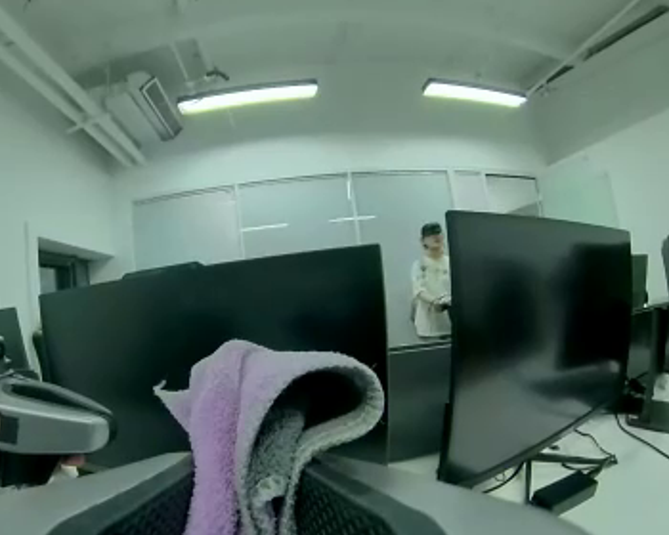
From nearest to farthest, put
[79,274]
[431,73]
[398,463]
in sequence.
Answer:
[398,463] < [79,274] < [431,73]

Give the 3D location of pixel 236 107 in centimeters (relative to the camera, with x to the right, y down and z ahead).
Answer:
(-100.5, -183.7, 298.2)

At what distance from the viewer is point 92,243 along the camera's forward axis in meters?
2.14

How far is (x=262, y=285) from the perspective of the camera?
13.03 inches

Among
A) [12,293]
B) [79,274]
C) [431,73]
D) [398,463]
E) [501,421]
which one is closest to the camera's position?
[501,421]

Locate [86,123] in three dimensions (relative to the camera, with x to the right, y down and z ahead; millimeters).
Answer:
(-1923, -1305, 1729)

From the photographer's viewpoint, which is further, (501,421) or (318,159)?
(318,159)

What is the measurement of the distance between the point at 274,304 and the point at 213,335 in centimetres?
8.8

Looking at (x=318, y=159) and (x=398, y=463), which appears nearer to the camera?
(x=398, y=463)

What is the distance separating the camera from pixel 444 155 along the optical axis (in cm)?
344.5

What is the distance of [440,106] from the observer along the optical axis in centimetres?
351.0

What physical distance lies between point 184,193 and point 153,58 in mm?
1439

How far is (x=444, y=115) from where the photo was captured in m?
3.51

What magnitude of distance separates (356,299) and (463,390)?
182 millimetres

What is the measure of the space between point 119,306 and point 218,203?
277.0 centimetres

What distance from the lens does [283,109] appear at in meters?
3.09

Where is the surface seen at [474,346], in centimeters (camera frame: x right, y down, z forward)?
(17.8, 9.3, 35.6)

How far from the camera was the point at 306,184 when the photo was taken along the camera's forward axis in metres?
3.06

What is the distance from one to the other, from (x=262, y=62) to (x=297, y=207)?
166.0cm

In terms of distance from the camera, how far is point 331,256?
0.33m

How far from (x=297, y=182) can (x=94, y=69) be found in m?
2.35

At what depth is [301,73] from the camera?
123.32 inches

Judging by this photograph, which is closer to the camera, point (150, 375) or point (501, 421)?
point (150, 375)
